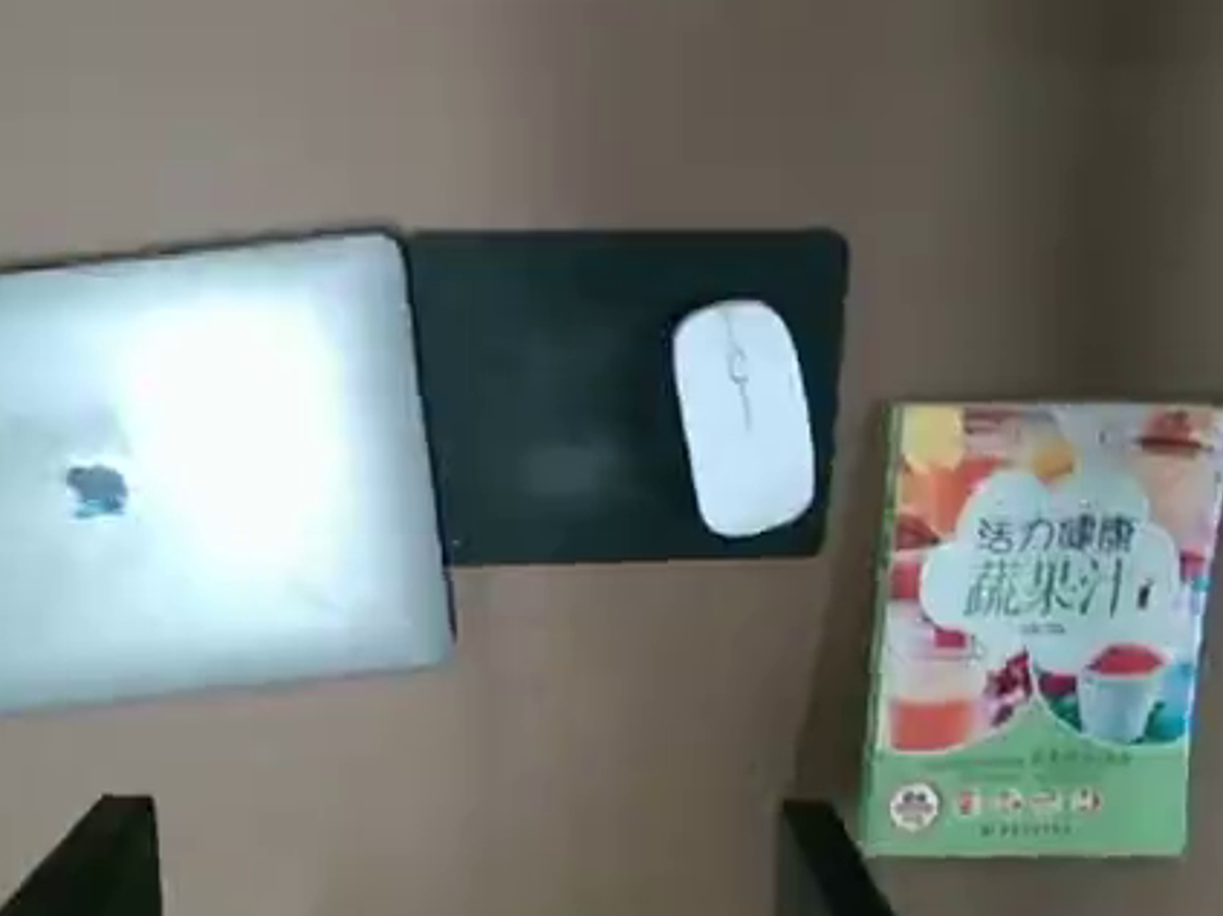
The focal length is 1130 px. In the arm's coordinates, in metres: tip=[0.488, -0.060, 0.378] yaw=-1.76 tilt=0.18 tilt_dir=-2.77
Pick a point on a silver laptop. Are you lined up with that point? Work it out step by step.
Silver laptop: pixel (128, 478)
Spot straight below the gripper: (452, 346)
Offset right in the picture ≈ -0.151 m
Offset up in the picture ≈ -0.056 m
Picture right, in the arm's axes = (cos(yaw), sin(yaw)) = (cos(-1.76), sin(-1.76)) = (-0.188, -0.982)
Picture up, in the arm's axes = (-sin(yaw), cos(yaw)) = (0.982, -0.188)
Move = offset right × picture right + offset up × picture up = -0.151 × (-0.188, -0.982) + (-0.056) × (0.982, -0.188) = (-0.027, 0.159) m
New position = tip + move = (0.488, -0.060) + (-0.027, 0.159) = (0.461, 0.099) m
Distance to move = √((-0.027)² + 0.159²) = 0.161 m
Lined up (within 0.02 m)? 0.161 ≥ 0.02, so no
